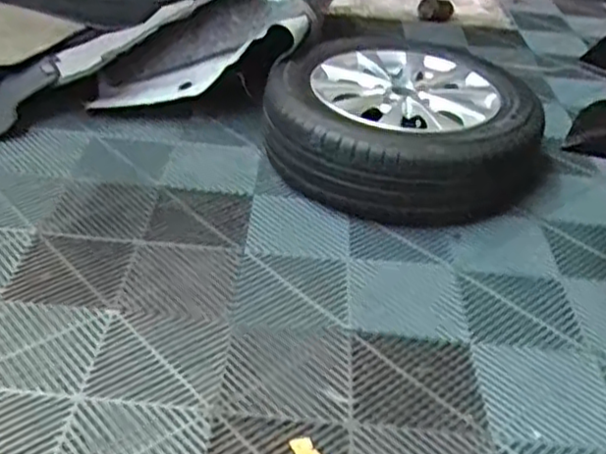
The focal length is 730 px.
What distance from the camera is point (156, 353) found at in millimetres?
1155

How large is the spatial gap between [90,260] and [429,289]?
24.79 inches

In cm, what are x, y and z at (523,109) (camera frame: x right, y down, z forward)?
(45.0, -24.1, 152.2)

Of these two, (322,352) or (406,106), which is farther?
(406,106)

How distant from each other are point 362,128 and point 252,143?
12.03 inches

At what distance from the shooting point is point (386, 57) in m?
1.712

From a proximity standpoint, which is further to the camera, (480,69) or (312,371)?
(480,69)

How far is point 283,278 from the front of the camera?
129.9 cm

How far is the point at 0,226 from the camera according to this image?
1461 millimetres

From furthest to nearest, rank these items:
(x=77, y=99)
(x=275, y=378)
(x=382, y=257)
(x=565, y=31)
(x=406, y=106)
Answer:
(x=565, y=31) > (x=77, y=99) > (x=406, y=106) > (x=382, y=257) > (x=275, y=378)

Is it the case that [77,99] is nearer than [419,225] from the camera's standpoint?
No

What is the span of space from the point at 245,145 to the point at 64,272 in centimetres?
51.8

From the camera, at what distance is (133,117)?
6.463 ft

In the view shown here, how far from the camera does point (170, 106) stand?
195.9 centimetres

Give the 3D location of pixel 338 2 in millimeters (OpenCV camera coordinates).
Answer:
(119, -763, 2486)

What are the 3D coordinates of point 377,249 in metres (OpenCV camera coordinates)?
(0.140, 0.042, 1.382)

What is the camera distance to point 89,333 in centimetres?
119.6

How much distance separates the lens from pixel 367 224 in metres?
1.464

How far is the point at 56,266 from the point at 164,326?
10.12 inches

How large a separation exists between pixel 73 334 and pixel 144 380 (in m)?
0.153

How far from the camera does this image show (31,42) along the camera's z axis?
2.014m

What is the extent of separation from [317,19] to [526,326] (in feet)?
2.819

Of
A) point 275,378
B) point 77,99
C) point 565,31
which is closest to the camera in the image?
point 275,378
